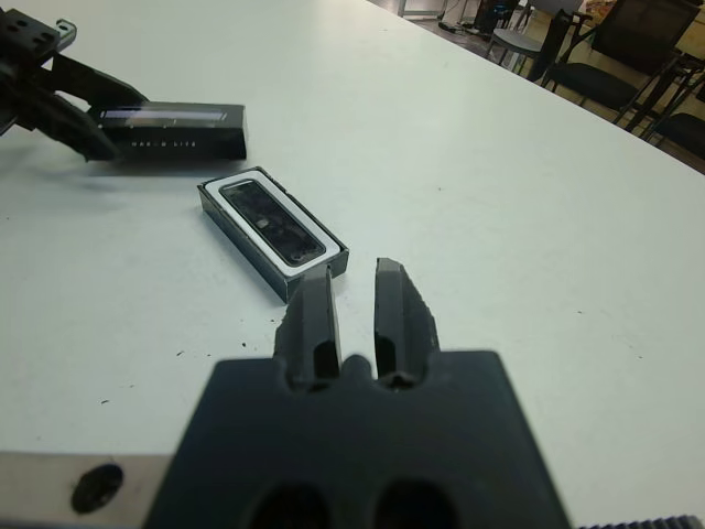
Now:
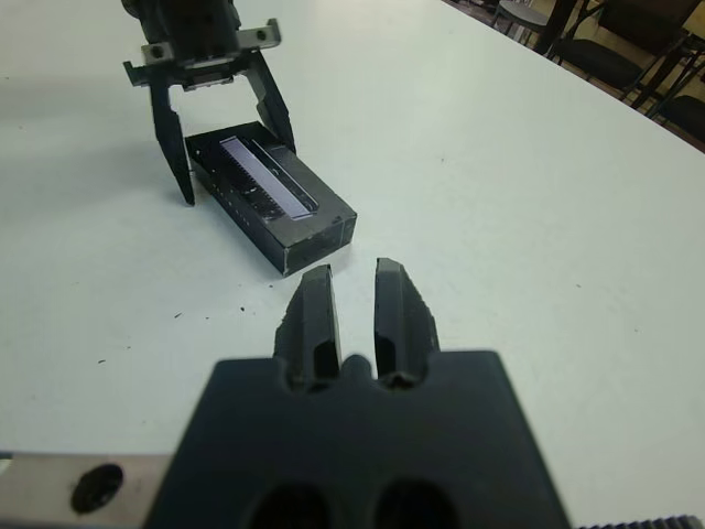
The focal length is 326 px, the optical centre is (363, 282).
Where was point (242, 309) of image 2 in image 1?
[244, 344]
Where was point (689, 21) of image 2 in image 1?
[681, 41]
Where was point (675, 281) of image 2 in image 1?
[678, 305]
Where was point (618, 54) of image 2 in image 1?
[612, 76]
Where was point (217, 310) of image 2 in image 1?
[219, 346]
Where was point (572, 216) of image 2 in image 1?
[570, 242]
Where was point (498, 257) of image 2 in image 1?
[497, 285]
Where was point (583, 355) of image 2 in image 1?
[587, 384]
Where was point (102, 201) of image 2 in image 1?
[110, 239]
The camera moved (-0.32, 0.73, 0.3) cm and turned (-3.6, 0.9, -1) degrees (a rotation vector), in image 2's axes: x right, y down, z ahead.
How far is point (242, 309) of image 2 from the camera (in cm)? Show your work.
In image 1: (244, 344)
Lens distortion: small
Corrected for the turn = (244, 344) rotated by (3.6, -0.9, 1) degrees = (238, 321)
Shift in y = 321 - 309 = 12 px
Pixels from centre = 321 - 282 = 39 px
Depth = (focal length * move down - pixels from centre * move ahead) / shift = (326 * 0.73 - 39 * 0.3) / 12 = (237.98 - 11.7) / 12 = 226.28 / 12 = 18.9 cm
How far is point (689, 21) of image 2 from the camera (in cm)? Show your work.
In image 1: (681, 41)
Lens distortion: too large to triangulate
Estimated depth: about 189.1 cm
